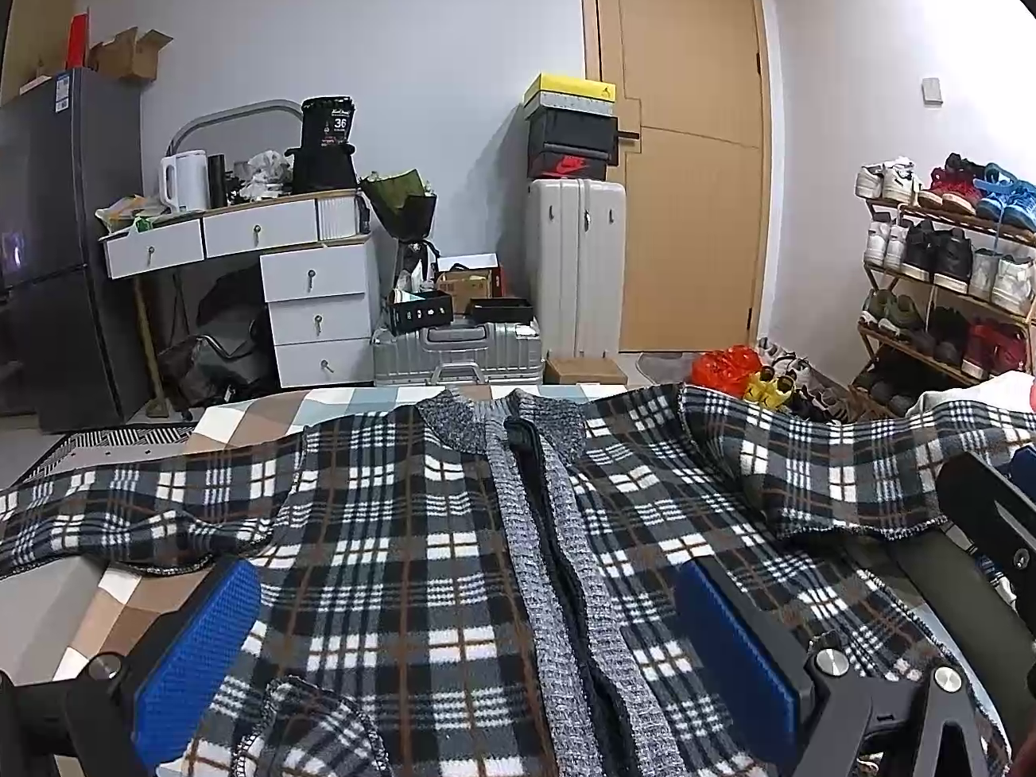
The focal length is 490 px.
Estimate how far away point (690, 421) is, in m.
0.447
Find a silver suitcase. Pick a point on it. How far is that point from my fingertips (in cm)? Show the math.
Where the fingertips would meet: at (469, 550), depth ≈ 13.1 cm
Silver suitcase: at (455, 355), depth ≈ 120.1 cm
Ahead = object depth - fingertip depth = 120.1 - 13.1 = 107.0 cm
Right of the fingertips ≈ -3.7 cm
Down from the fingertips ≈ -20.2 cm
Straight-line distance = √(ahead² + right² + down²) = √(107.0² + (-3.7)² + (-20.2)²) = 109.0 cm
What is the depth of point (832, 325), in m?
1.470
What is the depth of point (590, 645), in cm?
26.0
